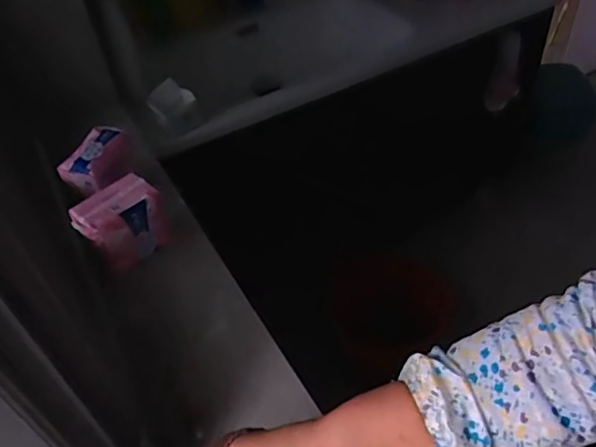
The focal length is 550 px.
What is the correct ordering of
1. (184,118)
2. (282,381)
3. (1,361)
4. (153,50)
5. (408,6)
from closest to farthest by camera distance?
(1,361) < (282,381) < (184,118) < (153,50) < (408,6)

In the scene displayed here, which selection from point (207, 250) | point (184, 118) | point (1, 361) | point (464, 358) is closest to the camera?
point (1, 361)

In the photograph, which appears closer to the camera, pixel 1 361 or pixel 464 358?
pixel 1 361

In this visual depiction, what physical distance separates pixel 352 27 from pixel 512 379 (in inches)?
43.68

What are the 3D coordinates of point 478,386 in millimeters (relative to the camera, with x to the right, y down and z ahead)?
(116, 105, 351)

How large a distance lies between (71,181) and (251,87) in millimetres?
756

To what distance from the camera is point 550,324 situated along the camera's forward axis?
350 mm

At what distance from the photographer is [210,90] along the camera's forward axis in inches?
51.98

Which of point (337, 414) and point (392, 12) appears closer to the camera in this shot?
point (337, 414)

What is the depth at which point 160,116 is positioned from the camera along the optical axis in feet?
3.13

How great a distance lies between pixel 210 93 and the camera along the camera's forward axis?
1.32m

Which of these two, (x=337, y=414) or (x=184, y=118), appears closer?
(x=337, y=414)

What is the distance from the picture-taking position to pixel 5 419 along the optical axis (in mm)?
308

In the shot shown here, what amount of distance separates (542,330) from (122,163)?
552 mm

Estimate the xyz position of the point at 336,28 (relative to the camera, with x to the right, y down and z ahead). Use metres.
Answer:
(0.093, -0.468, 1.311)

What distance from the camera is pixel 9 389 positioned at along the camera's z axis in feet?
0.99

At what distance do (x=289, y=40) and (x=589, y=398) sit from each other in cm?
117.1

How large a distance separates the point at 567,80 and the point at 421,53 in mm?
865

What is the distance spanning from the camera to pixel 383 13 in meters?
1.27

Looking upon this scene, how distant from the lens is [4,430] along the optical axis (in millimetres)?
313

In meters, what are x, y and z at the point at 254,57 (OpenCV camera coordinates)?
(-0.106, -0.408, 1.340)

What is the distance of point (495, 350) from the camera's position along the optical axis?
1.176ft

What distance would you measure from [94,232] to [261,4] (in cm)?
92.8
